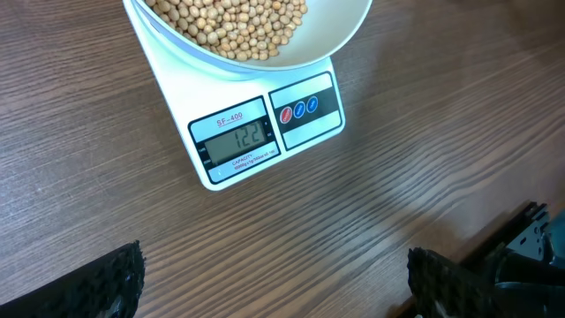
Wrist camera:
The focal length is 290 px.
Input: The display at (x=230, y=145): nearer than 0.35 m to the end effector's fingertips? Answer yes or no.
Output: Yes.
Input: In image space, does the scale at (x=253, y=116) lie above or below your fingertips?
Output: Above.
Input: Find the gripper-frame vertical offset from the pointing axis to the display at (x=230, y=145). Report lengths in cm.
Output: Down by 2.3 cm.
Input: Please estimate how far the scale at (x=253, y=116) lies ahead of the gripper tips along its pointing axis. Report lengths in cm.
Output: ~16.5 cm.
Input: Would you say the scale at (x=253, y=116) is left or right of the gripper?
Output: Left.
